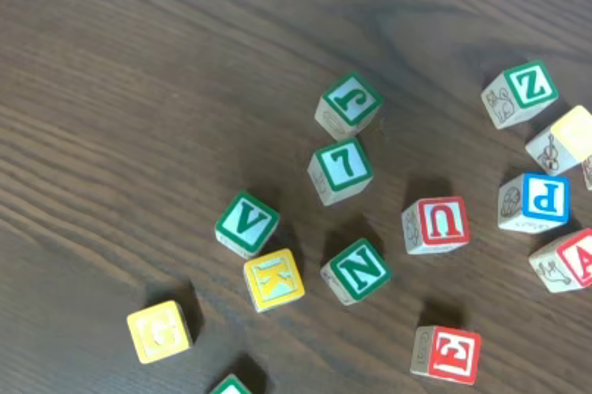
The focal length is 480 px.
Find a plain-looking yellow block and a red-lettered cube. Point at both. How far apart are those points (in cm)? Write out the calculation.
Plain-looking yellow block: pixel (154, 324), depth ≈ 28.2 cm
Red-lettered cube: pixel (445, 355), depth ≈ 28.3 cm
Gap in the image plane ≈ 17.3 cm
Depth gap = 28.3 - 28.2 = 0.1 cm
Straight-line distance = √(gap in the image plane² + depth gap²) = √(17.3² + 0.1²) = 17.3 cm
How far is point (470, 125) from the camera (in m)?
0.342
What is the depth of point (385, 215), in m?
0.328
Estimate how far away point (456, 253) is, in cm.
32.5
